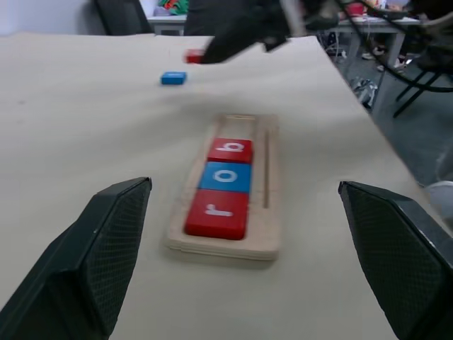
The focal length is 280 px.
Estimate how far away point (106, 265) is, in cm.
6.4
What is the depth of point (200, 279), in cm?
13.2
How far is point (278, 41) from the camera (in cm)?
25.3
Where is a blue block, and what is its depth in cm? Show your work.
Location: (221, 176)
Edges: (203, 174), (250, 178)
Apparent size = √((250 − 203)² + (178 − 174)²) = 47 px
Actual size ≈ 3.0 cm
Depth = focal length × actual size / apparent size = 280 × 3.0 / 47 = 17.9 cm
